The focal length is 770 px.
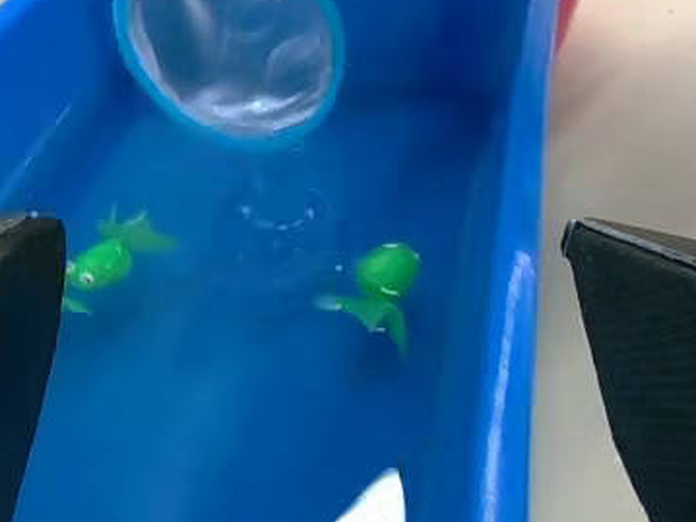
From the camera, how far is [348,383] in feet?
0.726

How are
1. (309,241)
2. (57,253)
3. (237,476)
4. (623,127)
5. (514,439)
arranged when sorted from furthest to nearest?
(623,127) → (309,241) → (237,476) → (514,439) → (57,253)

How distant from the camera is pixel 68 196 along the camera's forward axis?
0.900 feet

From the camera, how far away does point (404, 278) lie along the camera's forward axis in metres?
0.243

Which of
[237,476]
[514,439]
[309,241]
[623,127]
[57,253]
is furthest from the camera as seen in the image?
[623,127]

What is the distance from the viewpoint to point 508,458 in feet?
0.473

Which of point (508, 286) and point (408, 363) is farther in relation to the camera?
point (408, 363)

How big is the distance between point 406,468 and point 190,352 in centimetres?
7.4

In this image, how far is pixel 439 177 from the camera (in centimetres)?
28.8

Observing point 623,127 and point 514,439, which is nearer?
point 514,439

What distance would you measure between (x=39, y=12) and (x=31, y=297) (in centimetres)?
21.6

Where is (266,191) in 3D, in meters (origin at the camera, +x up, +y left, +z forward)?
(0.025, 0.030, 0.274)

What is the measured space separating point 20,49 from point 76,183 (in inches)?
2.01

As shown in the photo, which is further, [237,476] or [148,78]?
[148,78]

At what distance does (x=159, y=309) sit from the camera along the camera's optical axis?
9.49 inches

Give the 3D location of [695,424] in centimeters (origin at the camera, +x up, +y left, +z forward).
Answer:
(-1.6, -3.3, 7.6)

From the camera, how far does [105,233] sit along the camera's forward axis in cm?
26.4

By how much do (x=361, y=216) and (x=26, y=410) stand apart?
19.6 centimetres

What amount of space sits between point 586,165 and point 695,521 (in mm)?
261

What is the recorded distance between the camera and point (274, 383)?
0.222m

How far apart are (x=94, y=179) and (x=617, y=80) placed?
248 mm

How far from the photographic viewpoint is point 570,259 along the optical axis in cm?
10.3

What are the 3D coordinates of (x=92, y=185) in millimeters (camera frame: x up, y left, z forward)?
(28, 96, 280)
